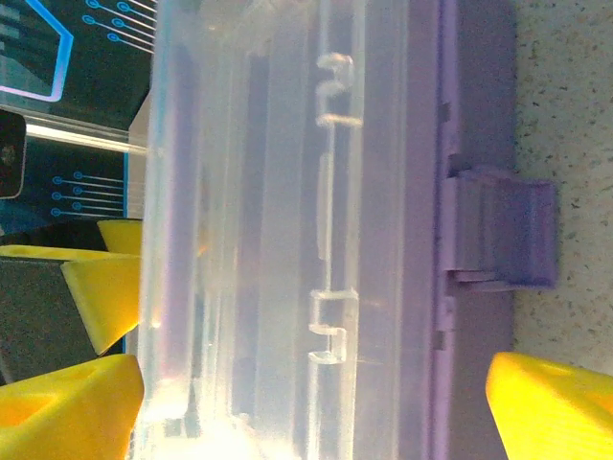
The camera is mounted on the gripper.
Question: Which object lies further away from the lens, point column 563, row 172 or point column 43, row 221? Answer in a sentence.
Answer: Seen from the camera, of point column 563, row 172 and point column 43, row 221 the further one is point column 43, row 221.

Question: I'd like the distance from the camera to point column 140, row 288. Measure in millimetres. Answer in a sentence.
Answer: The distance from the camera to point column 140, row 288 is 146 millimeters.

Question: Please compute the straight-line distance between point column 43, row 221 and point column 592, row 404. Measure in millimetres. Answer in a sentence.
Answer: From point column 43, row 221 to point column 592, row 404 it is 944 millimeters.

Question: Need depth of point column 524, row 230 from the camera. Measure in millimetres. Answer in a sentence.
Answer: In this image, the depth of point column 524, row 230 is roughly 169 millimeters.

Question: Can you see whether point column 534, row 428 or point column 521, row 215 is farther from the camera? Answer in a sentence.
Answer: Comparing point column 521, row 215 and point column 534, row 428, the more distant object is point column 521, row 215.

